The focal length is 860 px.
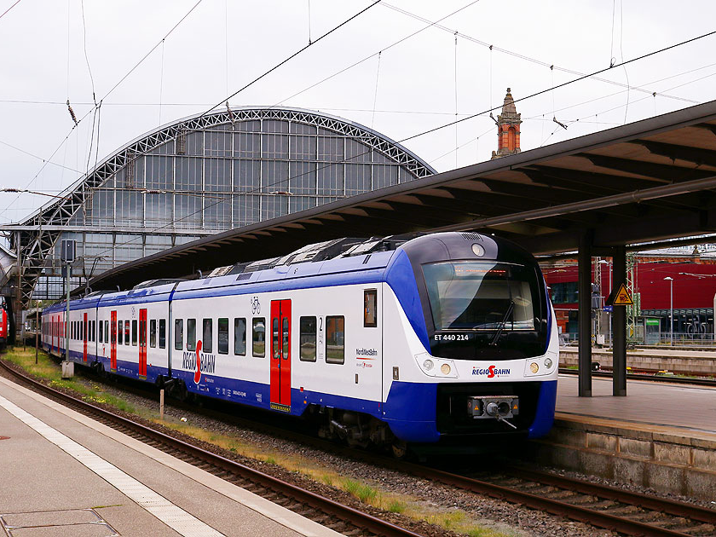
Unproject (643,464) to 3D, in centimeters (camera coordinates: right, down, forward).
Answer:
(382, 261, 1149)

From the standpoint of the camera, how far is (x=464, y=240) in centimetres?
1277

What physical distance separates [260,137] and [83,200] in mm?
17232

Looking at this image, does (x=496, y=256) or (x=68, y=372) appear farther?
(x=68, y=372)

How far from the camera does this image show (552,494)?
36.3 feet

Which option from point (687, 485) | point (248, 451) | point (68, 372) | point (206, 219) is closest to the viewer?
point (687, 485)

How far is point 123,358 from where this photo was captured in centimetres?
2813

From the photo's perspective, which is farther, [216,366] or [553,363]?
[216,366]

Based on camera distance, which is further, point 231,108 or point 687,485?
point 231,108

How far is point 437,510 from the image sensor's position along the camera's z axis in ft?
34.6

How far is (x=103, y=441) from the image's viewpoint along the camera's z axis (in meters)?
14.0

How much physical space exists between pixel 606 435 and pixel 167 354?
13707 millimetres

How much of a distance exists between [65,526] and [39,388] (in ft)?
71.6

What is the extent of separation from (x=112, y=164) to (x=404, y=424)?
2747 inches

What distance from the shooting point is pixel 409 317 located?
12.0 metres

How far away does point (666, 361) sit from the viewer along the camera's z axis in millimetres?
35295

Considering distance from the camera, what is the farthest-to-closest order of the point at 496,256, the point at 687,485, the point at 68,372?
the point at 68,372 → the point at 496,256 → the point at 687,485

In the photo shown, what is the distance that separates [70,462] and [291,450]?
4.74 m

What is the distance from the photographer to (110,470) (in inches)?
438

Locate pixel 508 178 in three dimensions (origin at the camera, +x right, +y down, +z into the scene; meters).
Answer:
(2.53, -1.51, 14.44)

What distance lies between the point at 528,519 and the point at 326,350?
204 inches

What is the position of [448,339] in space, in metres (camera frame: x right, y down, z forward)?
(1.26, 0.99, 11.97)

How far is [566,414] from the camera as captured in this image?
14.1 metres
